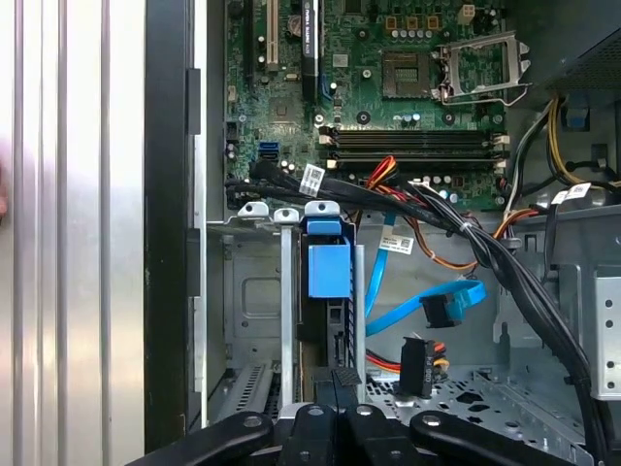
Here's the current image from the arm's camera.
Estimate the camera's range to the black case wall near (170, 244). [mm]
175 mm
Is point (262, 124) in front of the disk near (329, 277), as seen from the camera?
no
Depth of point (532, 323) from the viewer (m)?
0.23 m
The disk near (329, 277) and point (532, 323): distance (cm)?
13 cm
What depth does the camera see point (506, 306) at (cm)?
29 cm
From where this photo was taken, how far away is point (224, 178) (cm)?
34 cm
